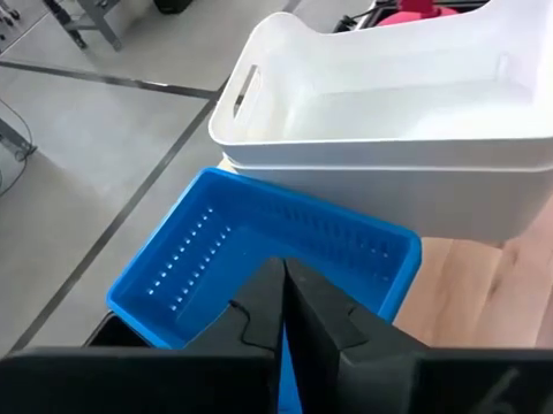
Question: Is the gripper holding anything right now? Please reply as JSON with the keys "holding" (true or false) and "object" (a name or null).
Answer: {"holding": false, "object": null}

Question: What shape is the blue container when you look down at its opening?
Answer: It is a rectangle with rounded corners.

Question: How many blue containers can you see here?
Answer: Just one.

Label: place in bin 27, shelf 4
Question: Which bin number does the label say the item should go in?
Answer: The label says it should go in bin 27.

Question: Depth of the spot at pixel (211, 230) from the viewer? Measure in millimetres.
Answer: 286 mm

